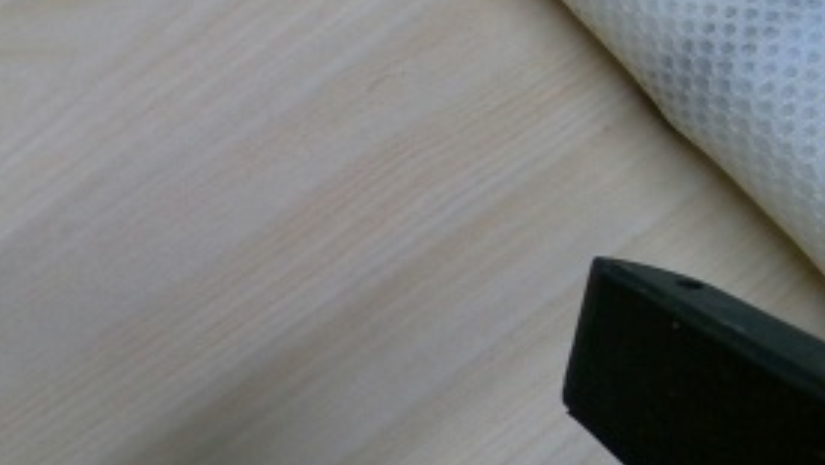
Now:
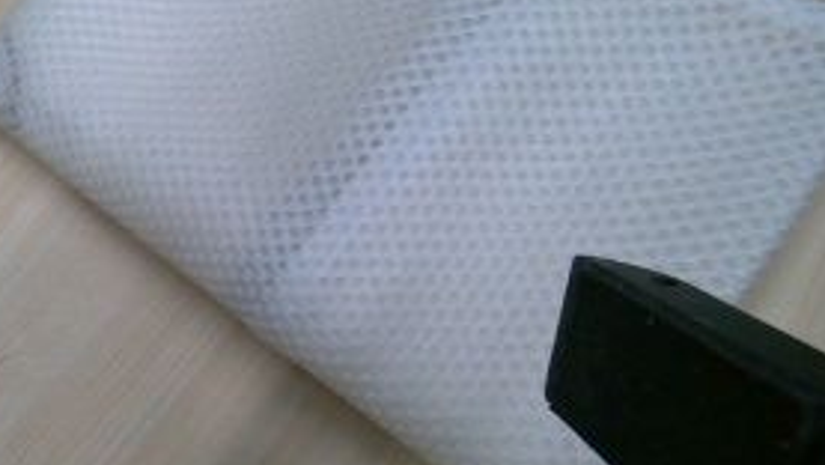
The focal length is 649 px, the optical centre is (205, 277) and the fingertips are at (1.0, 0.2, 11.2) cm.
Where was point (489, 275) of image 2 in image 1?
out of view
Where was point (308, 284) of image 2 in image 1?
[747, 88]
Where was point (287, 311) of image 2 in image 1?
[714, 112]
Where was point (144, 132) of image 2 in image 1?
out of view
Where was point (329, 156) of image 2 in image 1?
out of view
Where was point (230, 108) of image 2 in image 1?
out of view
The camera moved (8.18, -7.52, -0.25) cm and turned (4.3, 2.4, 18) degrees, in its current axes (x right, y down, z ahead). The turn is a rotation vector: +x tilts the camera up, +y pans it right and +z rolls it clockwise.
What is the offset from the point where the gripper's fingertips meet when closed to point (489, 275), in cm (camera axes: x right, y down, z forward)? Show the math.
In image 1: out of view, so can't triangulate
Depth by eye ≈ 16.7 cm
Right of the camera = (x − centre x) × depth ÷ focal length = (489 − 205) × 16.7 ÷ 649 = 7.3 cm
Down from the camera = (y − centre y) × depth ÷ focal length = (275 − 277) × 16.7 ÷ 649 = -0.1 cm
From the fingertips = (right, down, depth) − fingertips = (7.3, -0.1, 16.7) − (1.0, 0.2, 11.2) = (6.3, -0.3, 5.5) cm
Would closing now pinch that exact spot? no
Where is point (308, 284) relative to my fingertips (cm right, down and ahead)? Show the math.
In image 1: (747, 88)
Lens distortion: small
Corrected for the turn = (747, 88) rotated by (-4.3, -2.4, -18) degrees = (618, 0)
Disparity in x = 618 − 308 = 310 px
Pixels from centre = 618 − 205 = 413 px
Depth = (focal length × move right − pixels from centre × move ahead) ÷ disparity = (649 × 8.18 − 413 × (-0.25)) ÷ 310 = (5308.82 − (-103.25)) ÷ 310 = 5412.07 ÷ 310 = 17.5 cm
Right of the camera = (x − centre x) × depth ÷ focal length = (308 − 205) × 17.5 ÷ 649 = 2.8 cm
Down from the camera = (y − centre y) × depth ÷ focal length = (284 − 277) × 17.5 ÷ 649 = 0.2 cm
From the fingertips = (right, down, depth) − fingertips = (2.8, 0.2, 17.5) − (1.0, 0.2, 11.2) = (1.8, 0.0, 6.3) cm
Would closing now pinch that exact spot? no
